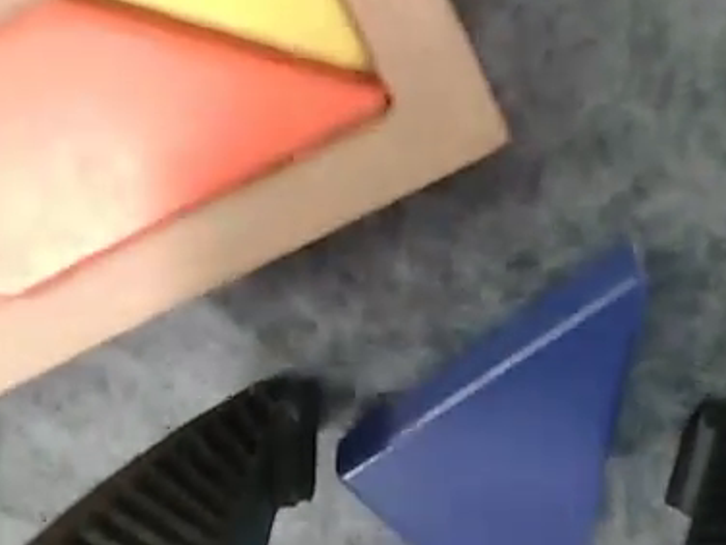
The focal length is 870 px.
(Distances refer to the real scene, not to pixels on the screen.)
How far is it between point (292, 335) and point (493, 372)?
2.6cm

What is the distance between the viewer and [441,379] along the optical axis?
0.369 ft

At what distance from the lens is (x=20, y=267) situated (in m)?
0.10

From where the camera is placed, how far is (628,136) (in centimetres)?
9.9

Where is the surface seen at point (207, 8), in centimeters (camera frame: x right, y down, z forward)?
(-1.5, -2.6, 8.4)

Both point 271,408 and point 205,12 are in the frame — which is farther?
point 271,408

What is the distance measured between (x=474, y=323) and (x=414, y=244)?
1.4 cm

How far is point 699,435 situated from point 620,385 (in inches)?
0.44

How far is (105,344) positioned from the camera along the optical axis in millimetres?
115

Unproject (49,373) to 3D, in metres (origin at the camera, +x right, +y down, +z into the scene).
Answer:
(-0.042, 0.013, 0.117)

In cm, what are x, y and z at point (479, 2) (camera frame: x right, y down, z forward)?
(1.3, -2.9, 9.2)

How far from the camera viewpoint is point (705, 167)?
0.10m

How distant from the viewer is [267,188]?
94mm

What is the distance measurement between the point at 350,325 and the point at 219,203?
0.03 m

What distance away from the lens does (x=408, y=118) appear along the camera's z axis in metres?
0.09

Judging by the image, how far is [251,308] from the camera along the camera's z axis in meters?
0.11

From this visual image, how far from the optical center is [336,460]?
0.12 metres

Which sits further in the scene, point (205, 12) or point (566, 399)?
point (566, 399)

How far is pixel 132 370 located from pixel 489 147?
5.7cm

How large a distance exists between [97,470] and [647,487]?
0.08m
